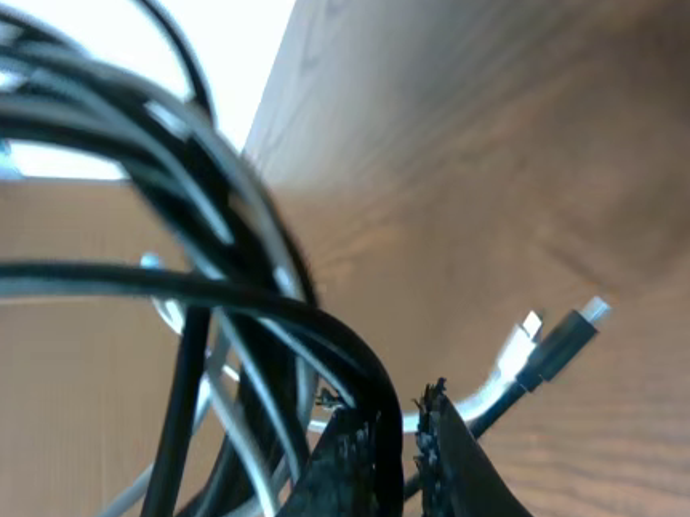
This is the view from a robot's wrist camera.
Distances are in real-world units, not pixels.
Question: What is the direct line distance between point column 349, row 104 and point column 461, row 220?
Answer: 19.8 centimetres

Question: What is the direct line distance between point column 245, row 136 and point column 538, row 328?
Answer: 73.1 centimetres

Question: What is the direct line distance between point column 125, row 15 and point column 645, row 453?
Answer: 66.4 centimetres

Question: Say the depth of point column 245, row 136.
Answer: 86.6 centimetres

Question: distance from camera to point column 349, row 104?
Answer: 44.0 centimetres

